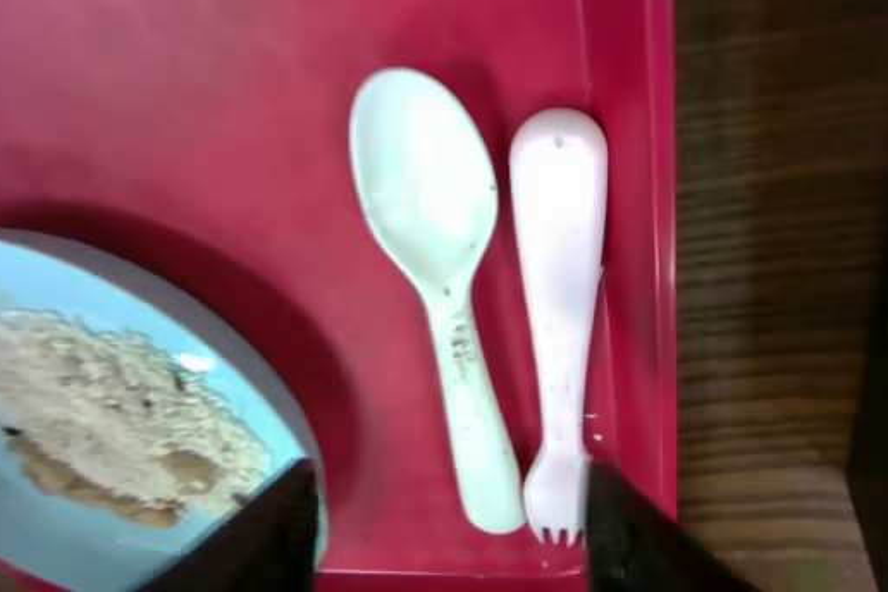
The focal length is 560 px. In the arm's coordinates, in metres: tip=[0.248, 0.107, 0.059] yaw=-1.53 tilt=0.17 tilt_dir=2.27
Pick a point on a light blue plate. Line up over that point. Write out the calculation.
Light blue plate: at (61, 539)
Going straight down, the gripper lands at: (486, 276)
Offset right in the picture ~ -0.187 m
Offset up in the picture ~ -0.149 m
Picture right, in the arm's axes = (cos(yaw), sin(yaw)) = (cos(-1.53), sin(-1.53)) = (0.041, -0.999)
Picture up, in the arm's axes = (-sin(yaw), cos(yaw)) = (0.999, 0.041)
Move = offset right * picture right + offset up * picture up = -0.187 * (0.041, -0.999) + (-0.149) * (0.999, 0.041) = (-0.157, 0.181) m
Target = tip + move = (0.248, 0.107) + (-0.157, 0.181) = (0.091, 0.288) m
Distance to move = sqrt((-0.157)**2 + 0.181**2) = 0.240 m
Already lined up (within 0.02 m)? 0.240 >= 0.02, so no
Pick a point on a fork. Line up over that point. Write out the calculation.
Fork: at (556, 152)
Going straight down, the gripper lands at: (486, 276)
Offset right in the picture ~ 0.016 m
Offset up in the picture ~ 0.040 m
Picture right, in the arm's axes = (cos(yaw), sin(yaw)) = (cos(-1.53), sin(-1.53)) = (0.041, -0.999)
Picture up, in the arm's axes = (-sin(yaw), cos(yaw)) = (0.999, 0.041)
Move = offset right * picture right + offset up * picture up = 0.016 * (0.041, -0.999) + 0.040 * (0.999, 0.041) = (0.041, -0.014) m
Target = tip + move = (0.248, 0.107) + (0.041, -0.014) = (0.289, 0.093) m
Distance to move = sqrt(0.041**2 + (-0.014)**2) = 0.043 m
Already lined up (within 0.02 m)? 0.043 >= 0.02, so no
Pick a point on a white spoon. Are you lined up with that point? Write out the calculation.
White spoon: at (424, 171)
Going straight down, the gripper lands at: (486, 276)
Offset right in the picture ~ -0.015 m
Offset up in the picture ~ 0.034 m
Picture right, in the arm's axes = (cos(yaw), sin(yaw)) = (cos(-1.53), sin(-1.53)) = (0.041, -0.999)
Picture up, in the arm's axes = (-sin(yaw), cos(yaw)) = (0.999, 0.041)
Move = offset right * picture right + offset up * picture up = -0.015 * (0.041, -0.999) + 0.034 * (0.999, 0.041) = (0.033, 0.016) m
Target = tip + move = (0.248, 0.107) + (0.033, 0.016) = (0.281, 0.123) m
Distance to move = sqrt(0.033**2 + 0.016**2) = 0.037 m
Lined up (within 0.02 m)? 0.037 >= 0.02, so no
